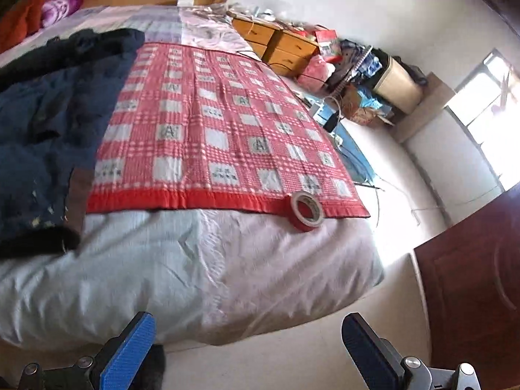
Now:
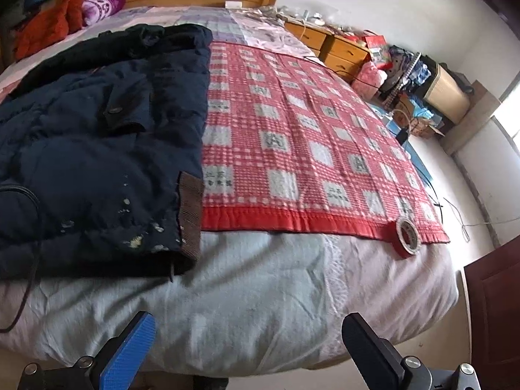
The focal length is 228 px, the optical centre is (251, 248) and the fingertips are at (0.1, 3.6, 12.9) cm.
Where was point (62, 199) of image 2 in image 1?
out of view
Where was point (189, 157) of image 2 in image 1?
[84, 154]
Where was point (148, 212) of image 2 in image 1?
[46, 200]
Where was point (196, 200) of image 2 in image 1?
[83, 188]
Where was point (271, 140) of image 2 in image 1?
[166, 131]
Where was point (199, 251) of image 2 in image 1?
[83, 227]
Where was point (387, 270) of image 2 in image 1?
[278, 242]
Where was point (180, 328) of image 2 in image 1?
[71, 293]
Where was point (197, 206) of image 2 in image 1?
[84, 192]
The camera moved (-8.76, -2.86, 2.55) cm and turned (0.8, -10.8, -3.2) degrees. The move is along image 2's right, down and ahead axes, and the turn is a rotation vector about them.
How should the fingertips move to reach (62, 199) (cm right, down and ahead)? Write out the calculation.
In image 1: out of view, so can't triangulate
Depth ~ 14.8 cm
Right of the camera ~ -17.0 cm
Down from the camera ~ -4.4 cm
From the fingertips = (right, down, depth) - fingertips = (-17.0, -4.4, 14.8) - (0.1, 3.6, 12.9) = (-17.1, -8.0, 1.9) cm
Between the fingers? no
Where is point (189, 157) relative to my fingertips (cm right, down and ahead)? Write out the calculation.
In image 1: (84, 154)
Lens distortion: too large to triangulate
Depth ~ 21.3 cm
Right of the camera ~ -6.4 cm
Down from the camera ~ -9.3 cm
From the fingertips = (right, down, depth) - fingertips = (-6.4, -9.3, 21.3) - (0.1, 3.6, 12.9) = (-6.5, -12.9, 8.4) cm
Between the fingers? no
